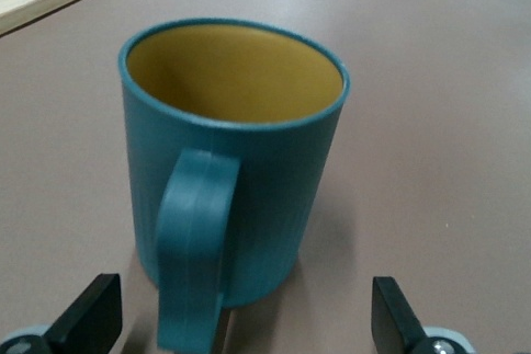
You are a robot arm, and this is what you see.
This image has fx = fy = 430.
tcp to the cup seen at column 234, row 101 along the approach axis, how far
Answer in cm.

3.9cm

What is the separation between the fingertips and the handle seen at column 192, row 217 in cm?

6.8cm

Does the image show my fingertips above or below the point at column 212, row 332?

above

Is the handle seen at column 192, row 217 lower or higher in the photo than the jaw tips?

higher

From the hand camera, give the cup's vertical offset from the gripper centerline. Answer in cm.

up by 6.9cm

